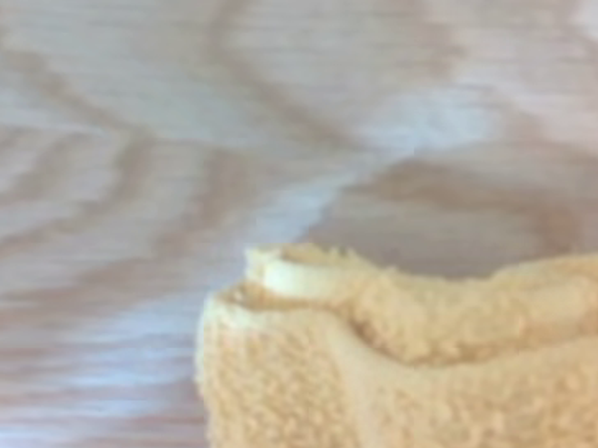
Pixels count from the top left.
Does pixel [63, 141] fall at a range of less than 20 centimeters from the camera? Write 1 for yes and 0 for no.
1
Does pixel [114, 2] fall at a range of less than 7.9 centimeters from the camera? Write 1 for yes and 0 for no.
0
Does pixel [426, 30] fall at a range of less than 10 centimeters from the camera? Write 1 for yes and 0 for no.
0
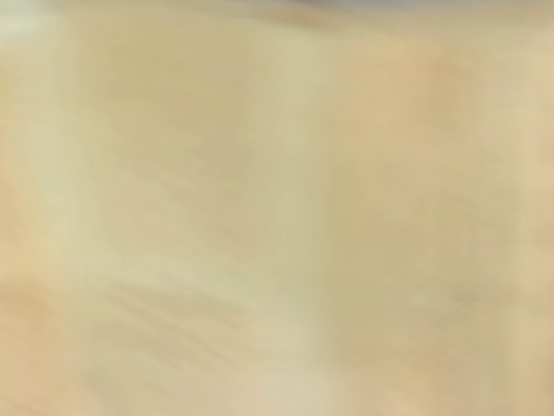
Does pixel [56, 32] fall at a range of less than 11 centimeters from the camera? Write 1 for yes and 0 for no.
0
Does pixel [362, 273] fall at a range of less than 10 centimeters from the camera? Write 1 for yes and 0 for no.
0
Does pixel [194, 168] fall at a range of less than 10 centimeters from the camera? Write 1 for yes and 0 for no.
0
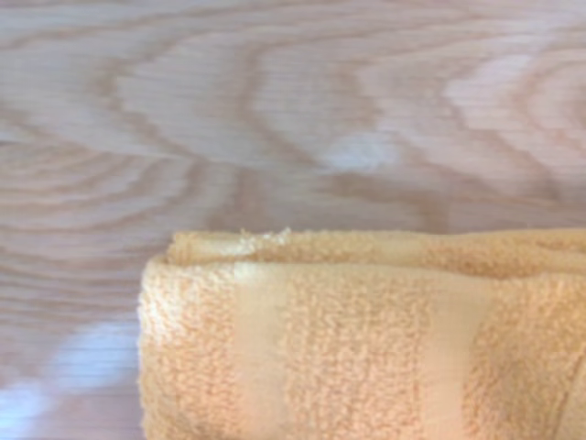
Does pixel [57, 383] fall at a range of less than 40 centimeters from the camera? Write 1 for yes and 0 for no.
1
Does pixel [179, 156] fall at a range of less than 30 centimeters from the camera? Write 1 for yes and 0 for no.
1
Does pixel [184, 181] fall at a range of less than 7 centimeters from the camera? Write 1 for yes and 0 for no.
0
